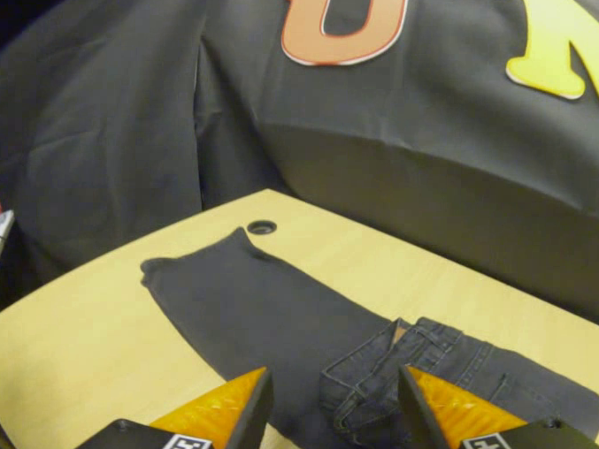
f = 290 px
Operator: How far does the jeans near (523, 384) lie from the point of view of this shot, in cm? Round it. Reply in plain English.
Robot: The jeans near (523, 384) lies at roughly 17cm from the camera.
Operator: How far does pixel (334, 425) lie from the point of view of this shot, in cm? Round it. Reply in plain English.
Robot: Pixel (334, 425) lies at roughly 17cm from the camera.
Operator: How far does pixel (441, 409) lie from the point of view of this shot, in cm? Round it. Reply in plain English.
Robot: Pixel (441, 409) lies at roughly 8cm from the camera.
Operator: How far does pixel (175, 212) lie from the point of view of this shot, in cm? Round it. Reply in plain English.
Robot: Pixel (175, 212) lies at roughly 76cm from the camera.
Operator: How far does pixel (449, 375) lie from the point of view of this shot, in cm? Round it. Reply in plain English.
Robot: Pixel (449, 375) lies at roughly 19cm from the camera.
